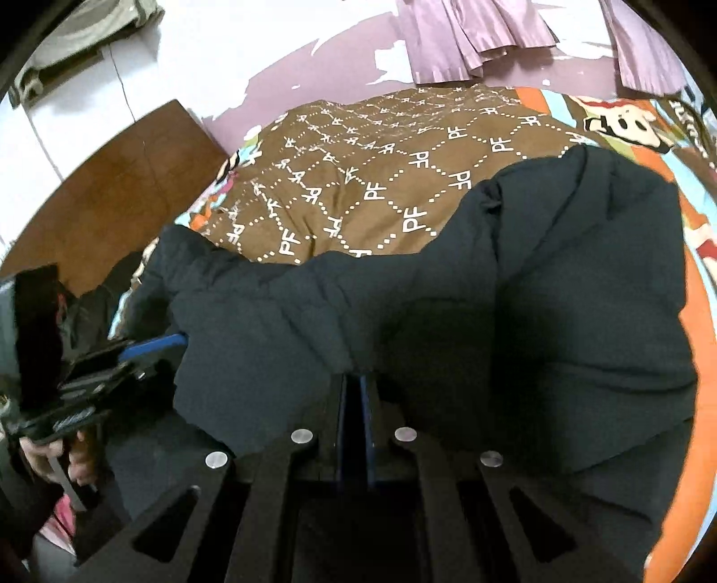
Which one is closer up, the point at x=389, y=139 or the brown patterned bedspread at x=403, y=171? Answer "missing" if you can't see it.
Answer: brown patterned bedspread at x=403, y=171
